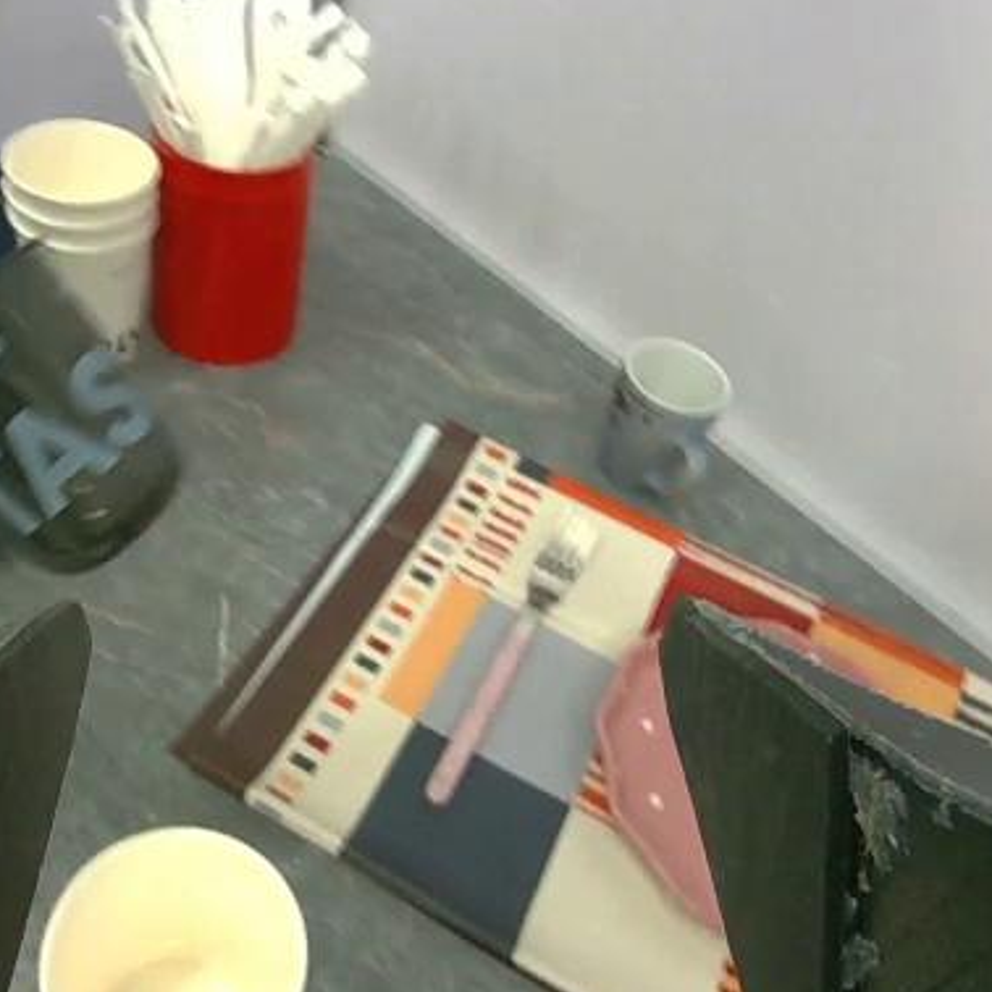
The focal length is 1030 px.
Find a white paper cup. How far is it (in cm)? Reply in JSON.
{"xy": [171, 943], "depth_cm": 42.4}
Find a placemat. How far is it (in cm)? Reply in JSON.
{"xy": [329, 746], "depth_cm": 52.7}
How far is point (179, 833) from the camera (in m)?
0.37
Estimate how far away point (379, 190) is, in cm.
90.5
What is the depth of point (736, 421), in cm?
76.1
